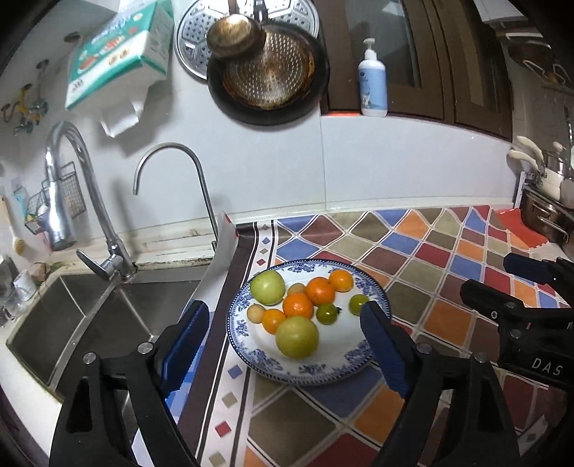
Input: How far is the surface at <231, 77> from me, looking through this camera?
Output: 300 mm
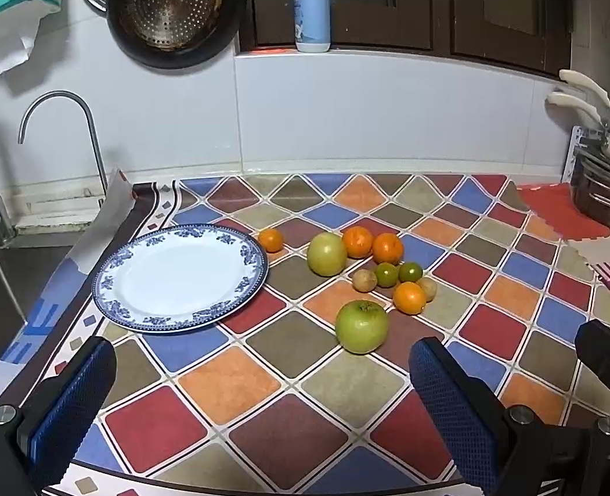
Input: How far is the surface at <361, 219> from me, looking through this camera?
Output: 560 mm
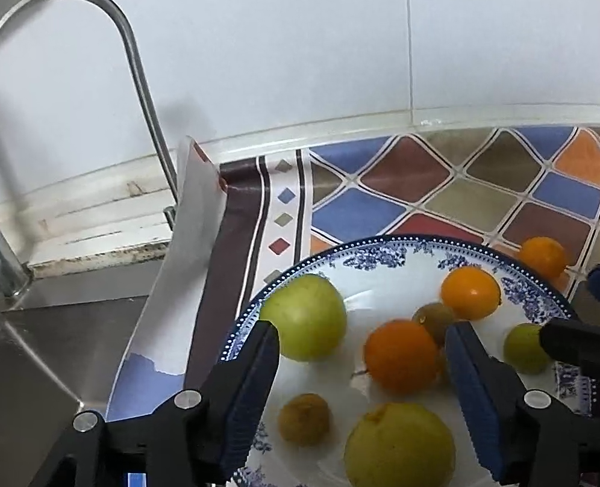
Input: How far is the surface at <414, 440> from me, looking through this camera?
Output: 124 mm
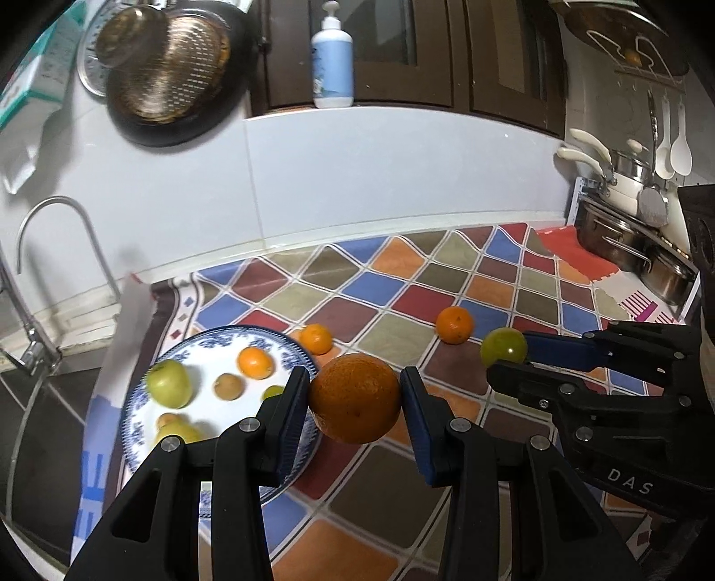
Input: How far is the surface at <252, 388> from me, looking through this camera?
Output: 247 mm
